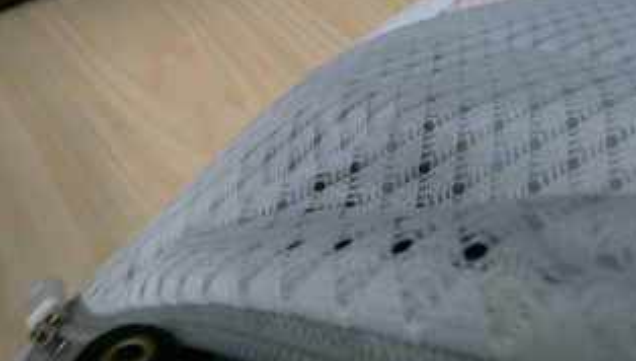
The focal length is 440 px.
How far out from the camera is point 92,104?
6.94 inches

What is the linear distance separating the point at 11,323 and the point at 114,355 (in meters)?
0.095

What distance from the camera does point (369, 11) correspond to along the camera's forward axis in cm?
20.2

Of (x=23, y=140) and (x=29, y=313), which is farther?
(x=23, y=140)

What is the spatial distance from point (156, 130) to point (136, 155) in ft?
0.040

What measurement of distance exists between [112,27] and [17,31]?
0.143 ft

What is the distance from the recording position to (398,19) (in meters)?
0.198

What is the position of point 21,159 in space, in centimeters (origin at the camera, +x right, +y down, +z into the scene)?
(-10.8, -0.8, 16.3)

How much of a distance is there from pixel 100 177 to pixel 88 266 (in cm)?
3.4

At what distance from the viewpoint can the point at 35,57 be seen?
0.628ft

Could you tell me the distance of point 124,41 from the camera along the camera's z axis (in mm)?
196

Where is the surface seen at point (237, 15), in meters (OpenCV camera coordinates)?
(-0.037, -0.077, 0.203)

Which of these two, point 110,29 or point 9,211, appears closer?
point 9,211

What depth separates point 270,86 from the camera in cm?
17.8

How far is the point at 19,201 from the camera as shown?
0.153 m

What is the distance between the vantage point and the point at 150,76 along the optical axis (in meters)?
0.184

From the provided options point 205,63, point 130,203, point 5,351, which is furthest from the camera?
point 205,63
